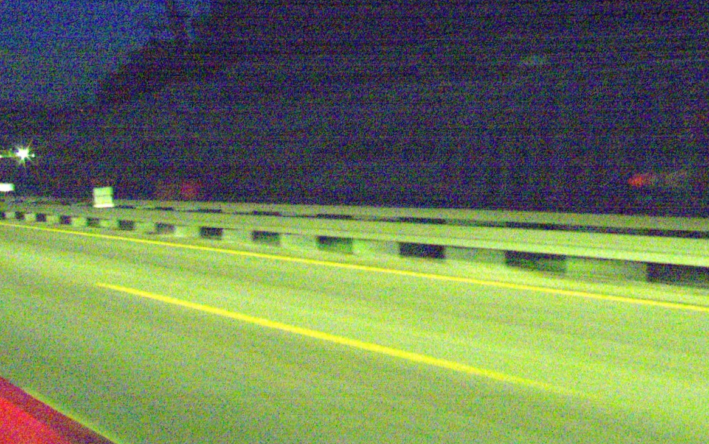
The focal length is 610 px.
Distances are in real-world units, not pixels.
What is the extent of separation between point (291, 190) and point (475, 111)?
26.1 metres

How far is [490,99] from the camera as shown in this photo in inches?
2264

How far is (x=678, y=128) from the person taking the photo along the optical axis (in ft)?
155

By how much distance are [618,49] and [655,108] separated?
21149 millimetres

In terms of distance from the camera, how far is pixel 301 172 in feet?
243

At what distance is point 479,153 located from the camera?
5781 centimetres

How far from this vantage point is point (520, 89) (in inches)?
2205

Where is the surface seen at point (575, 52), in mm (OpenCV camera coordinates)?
(25505, -18970, 68559)

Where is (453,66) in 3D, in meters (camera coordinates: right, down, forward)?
(12.55, -19.01, 75.26)

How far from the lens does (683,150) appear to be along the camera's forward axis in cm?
4635

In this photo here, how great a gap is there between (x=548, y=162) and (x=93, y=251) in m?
47.1

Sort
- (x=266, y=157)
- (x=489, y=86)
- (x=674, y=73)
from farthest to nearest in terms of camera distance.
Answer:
(x=266, y=157) > (x=489, y=86) > (x=674, y=73)

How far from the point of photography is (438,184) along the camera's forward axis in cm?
6086

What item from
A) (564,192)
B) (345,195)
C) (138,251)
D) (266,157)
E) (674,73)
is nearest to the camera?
(138,251)

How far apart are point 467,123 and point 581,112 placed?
438 inches

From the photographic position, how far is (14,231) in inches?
727

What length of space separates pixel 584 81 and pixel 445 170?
1561cm

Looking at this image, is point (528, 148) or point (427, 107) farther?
point (427, 107)

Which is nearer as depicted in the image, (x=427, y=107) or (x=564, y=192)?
(x=564, y=192)

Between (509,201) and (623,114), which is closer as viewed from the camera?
(623,114)

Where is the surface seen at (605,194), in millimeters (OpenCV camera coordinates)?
(20930, -2261, 50406)

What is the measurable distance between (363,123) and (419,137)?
355 inches

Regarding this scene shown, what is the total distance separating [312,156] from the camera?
72978 millimetres
